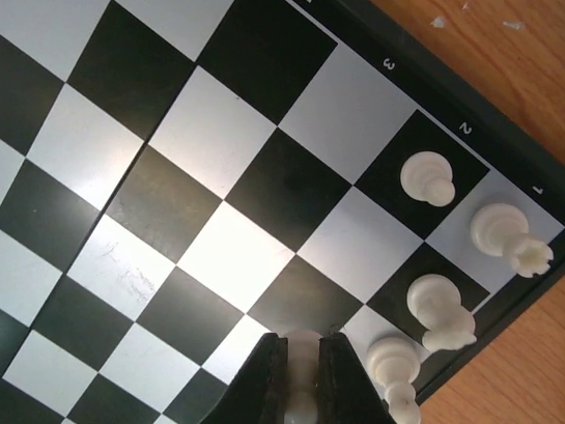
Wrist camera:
Q: 10 cm — is pixel [114, 304] closer than that to the camera?
A: no
Q: Work out whether pixel [23, 320] or pixel [399, 392] is the more distant one.
A: pixel [23, 320]
Q: What depth would a depth sensor at the camera report for pixel [351, 94] in cm?
A: 12.7 cm
Q: Find the depth of pixel [210, 260]. Use cm.
A: 14.9 cm
Q: Estimate the distance from the camera to pixel [361, 234]. Use cm.
A: 13.9 cm
Q: What distance separates pixel [248, 212] from the camera in cm?
A: 14.2 cm
Q: Pixel [351, 94] is how far from pixel [210, 260] in cm?
A: 7.6 cm
